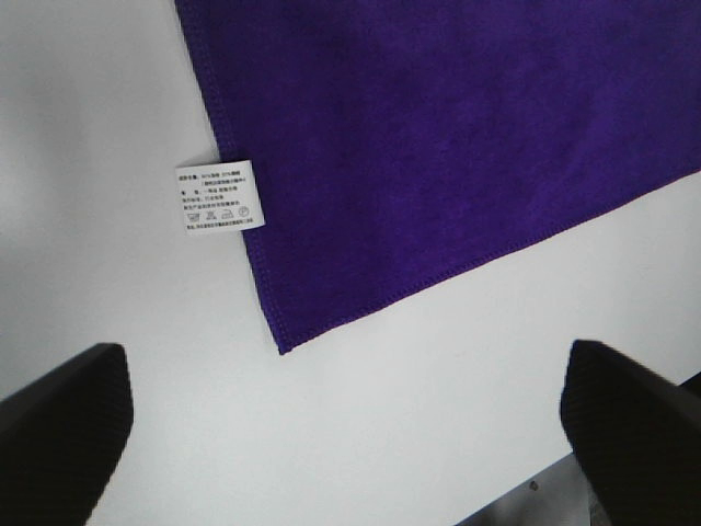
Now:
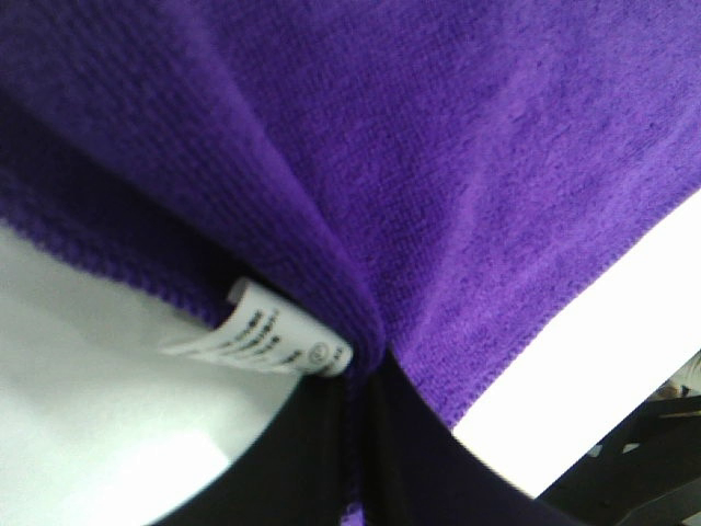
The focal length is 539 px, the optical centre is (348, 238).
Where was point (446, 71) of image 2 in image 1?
[438, 149]
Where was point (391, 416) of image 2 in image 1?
on the gripper
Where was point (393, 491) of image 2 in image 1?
on the gripper
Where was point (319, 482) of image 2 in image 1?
on the gripper
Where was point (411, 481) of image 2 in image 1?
on the gripper
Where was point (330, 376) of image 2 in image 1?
on the gripper
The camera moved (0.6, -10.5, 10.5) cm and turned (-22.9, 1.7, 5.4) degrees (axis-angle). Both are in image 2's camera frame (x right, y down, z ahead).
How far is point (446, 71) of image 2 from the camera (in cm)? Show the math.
Same point in image 1: (438, 149)
Lens distortion: small
Without the rotation = (438, 149) rotated by (22.9, -1.7, -5.4) degrees = (414, -110)
Parallax in y = -110 - 71 = -181 px
Pixels from centre = -110 - 238 = -348 px
Depth = (focal length * move down - pixels from centre * move ahead) / parallax = (539 * (-10.5) - (-348) * 10.5) / (-181) = (-5659.5 - (-3654)) / (-181) = -2005.5 / (-181) = 11.1 cm
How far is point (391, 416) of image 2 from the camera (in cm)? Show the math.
Same point in image 1: it moves with the camera, so can't triangulate
Depth ~ 8.6 cm
